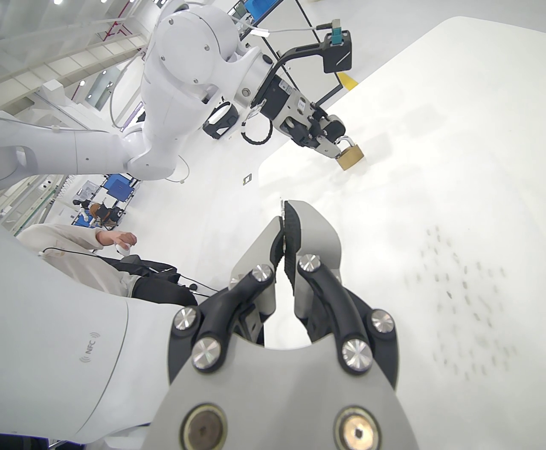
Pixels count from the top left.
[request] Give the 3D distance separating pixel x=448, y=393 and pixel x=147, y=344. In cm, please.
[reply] Approximately 38.6 cm.
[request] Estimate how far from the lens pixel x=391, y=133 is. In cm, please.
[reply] Approximately 35.0 cm.
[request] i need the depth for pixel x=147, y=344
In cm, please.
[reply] 30.7 cm or so.
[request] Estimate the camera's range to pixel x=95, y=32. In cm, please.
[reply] About 387.8 cm.
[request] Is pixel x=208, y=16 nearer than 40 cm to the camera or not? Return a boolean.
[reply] true
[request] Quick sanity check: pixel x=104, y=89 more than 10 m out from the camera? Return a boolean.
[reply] false
